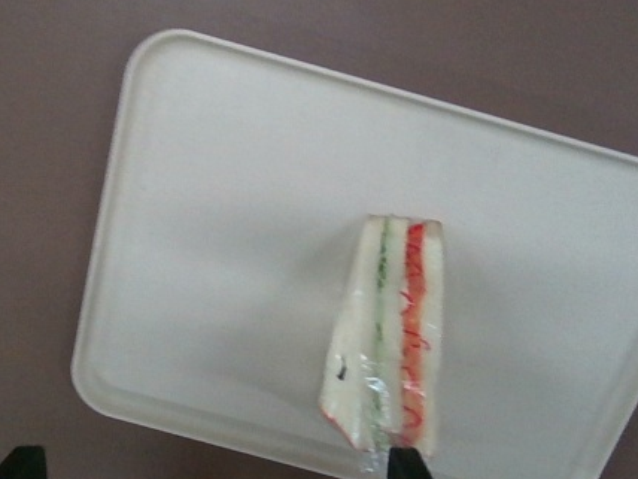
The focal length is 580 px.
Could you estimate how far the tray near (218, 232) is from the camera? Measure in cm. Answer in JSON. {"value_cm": 37.4}
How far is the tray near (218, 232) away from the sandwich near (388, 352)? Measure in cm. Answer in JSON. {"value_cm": 13.2}
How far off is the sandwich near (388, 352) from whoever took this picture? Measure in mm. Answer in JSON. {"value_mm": 352}
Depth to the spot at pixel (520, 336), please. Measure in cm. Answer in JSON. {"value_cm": 39.9}
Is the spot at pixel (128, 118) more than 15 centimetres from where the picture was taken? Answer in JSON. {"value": true}
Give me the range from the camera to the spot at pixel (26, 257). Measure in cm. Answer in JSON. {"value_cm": 37.6}
